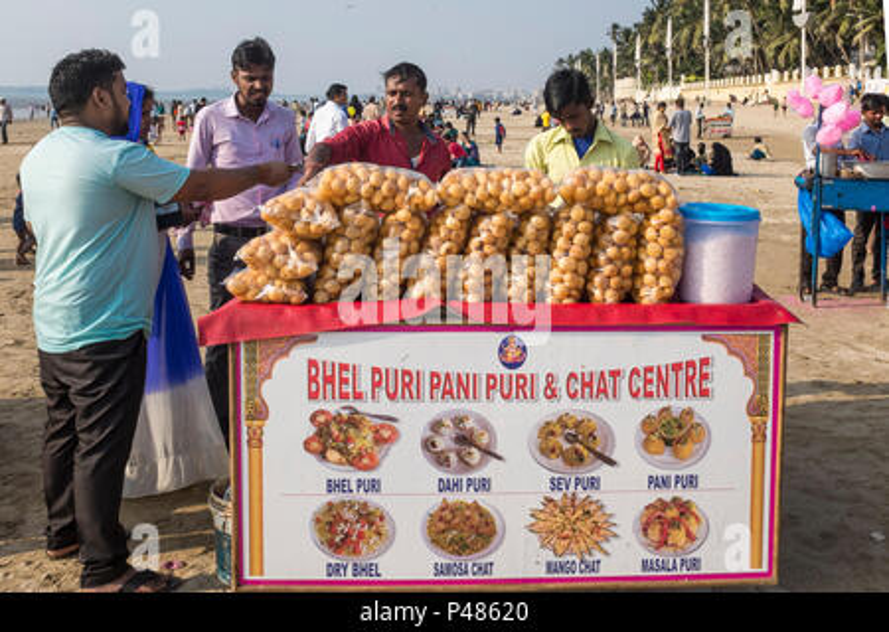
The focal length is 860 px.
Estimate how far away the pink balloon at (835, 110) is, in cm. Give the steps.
Edge pixels: (822, 120), (849, 104)
Real size ≈ 24.8 cm
Size in the image = √((849 - 822)² + (120 - 104)²) = 31 px
Distance from the camera = focal length × real size / size in the image = 860 × 24.8 / 31 = 688.0 cm
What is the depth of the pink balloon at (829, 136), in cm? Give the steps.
Edge pixels: (815, 136), (842, 136)
Real size ≈ 21.8 cm
Size in the image = 842 - 815 = 27 px
Distance from the camera = focal length × real size / size in the image = 860 × 21.8 / 27 = 694.4 cm
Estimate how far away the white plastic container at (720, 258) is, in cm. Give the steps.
Edge pixels: (718, 202), (718, 303)
Real size ≈ 34.5 cm
Size in the image = 303 - 202 = 101 px
Distance from the camera = focal length × real size / size in the image = 860 × 34.5 / 101 = 293.8 cm
